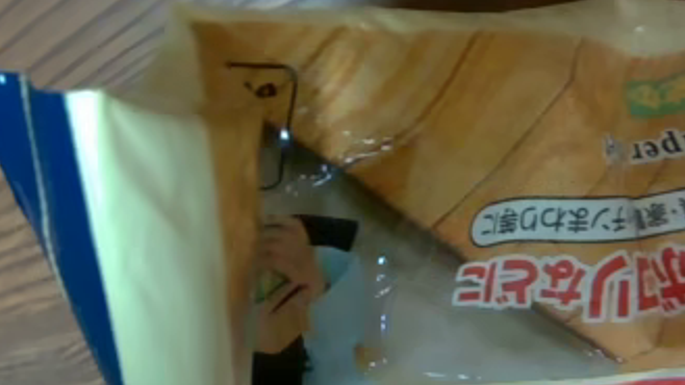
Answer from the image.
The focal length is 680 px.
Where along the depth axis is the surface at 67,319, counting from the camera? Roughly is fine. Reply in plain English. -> That's 23 cm.
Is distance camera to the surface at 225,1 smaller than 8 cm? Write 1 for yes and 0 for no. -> 0
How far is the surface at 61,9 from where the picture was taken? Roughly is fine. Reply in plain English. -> Estimated at 17 cm.
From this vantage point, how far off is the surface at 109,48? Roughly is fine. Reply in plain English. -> The camera is 18 cm from the surface at 109,48.
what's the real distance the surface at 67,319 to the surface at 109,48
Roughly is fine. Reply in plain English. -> Around 11 cm.
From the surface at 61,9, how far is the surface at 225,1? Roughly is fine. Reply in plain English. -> The distance is about 5 cm.
